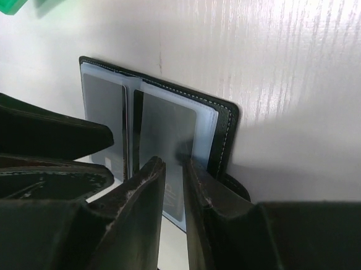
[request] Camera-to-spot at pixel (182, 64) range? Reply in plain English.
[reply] The distance from the camera to the spot at pixel (182, 64) is 0.142m.
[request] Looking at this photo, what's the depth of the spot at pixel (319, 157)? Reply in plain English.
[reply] The distance between the lens and the spot at pixel (319, 157) is 0.102m.
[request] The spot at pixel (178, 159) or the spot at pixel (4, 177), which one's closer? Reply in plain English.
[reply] In this photo, of the spot at pixel (4, 177) and the spot at pixel (178, 159), the one closer to the camera is the spot at pixel (4, 177).
